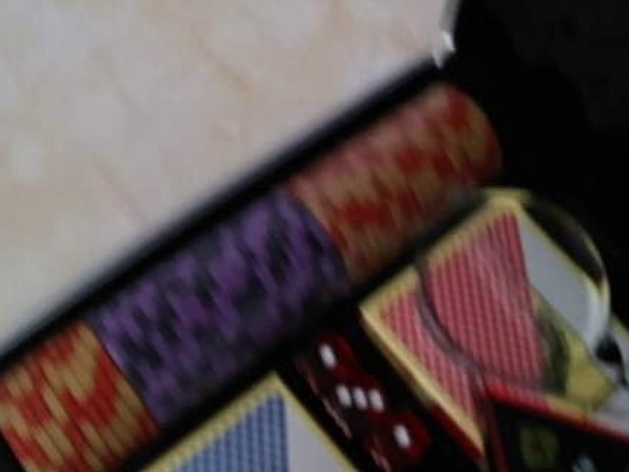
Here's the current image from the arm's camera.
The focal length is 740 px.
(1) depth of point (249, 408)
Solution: Approx. 8.1 inches.
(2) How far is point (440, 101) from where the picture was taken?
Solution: Approx. 9.3 inches.
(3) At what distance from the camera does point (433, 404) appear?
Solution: Approx. 8.5 inches.
